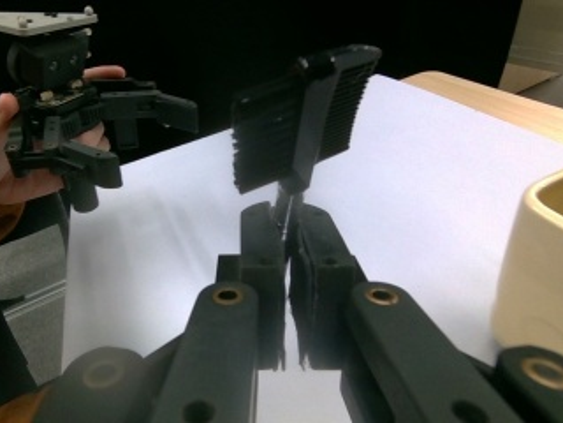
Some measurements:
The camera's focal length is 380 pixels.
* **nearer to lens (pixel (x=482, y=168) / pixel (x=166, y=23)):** pixel (x=482, y=168)
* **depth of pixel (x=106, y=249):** 38.6 cm
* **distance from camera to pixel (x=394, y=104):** 53.0 cm
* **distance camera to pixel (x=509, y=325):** 22.4 cm
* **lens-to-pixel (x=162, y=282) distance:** 33.5 cm
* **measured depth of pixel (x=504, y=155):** 40.0 cm
